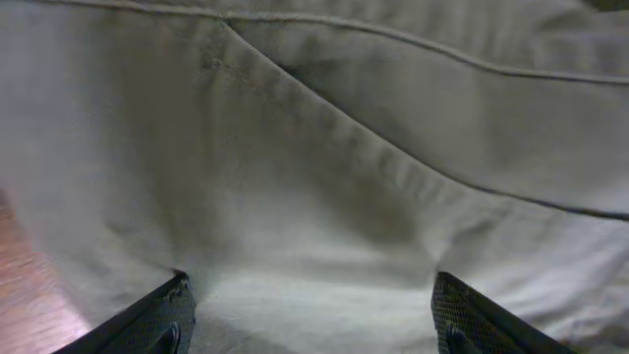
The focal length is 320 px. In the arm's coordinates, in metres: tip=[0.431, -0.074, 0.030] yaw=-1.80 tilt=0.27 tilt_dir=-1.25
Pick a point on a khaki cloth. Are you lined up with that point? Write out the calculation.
Khaki cloth: pixel (324, 147)
Where the gripper would land: (296, 242)
Error right in the picture ≈ 0.011 m
Error up in the picture ≈ 0.036 m
Picture right, in the arm's axes = (cos(yaw), sin(yaw)) = (cos(-1.80), sin(-1.80)) = (-0.227, -0.974)
Picture up, in the arm's axes = (-sin(yaw), cos(yaw)) = (0.974, -0.227)
Move = error right * picture right + error up * picture up = 0.011 * (-0.227, -0.974) + 0.036 * (0.974, -0.227) = (0.033, -0.019) m
Goal = tip + move = (0.431, -0.074) + (0.033, -0.019) = (0.464, -0.093) m
Length of the move = sqrt(0.033^2 + (-0.019)^2) = 0.038 m
Lined up (within 0.02 m)? 0.038 >= 0.02, so no
